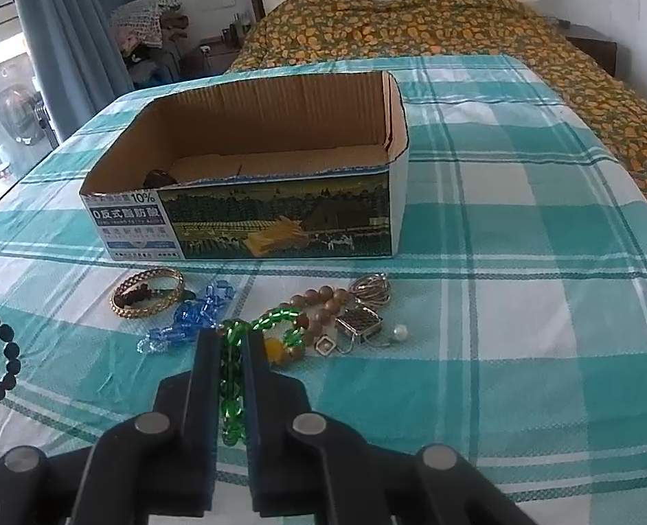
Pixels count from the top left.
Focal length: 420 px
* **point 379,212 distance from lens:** 12.3 inches
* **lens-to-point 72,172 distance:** 21.4 inches
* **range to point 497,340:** 10.6 inches
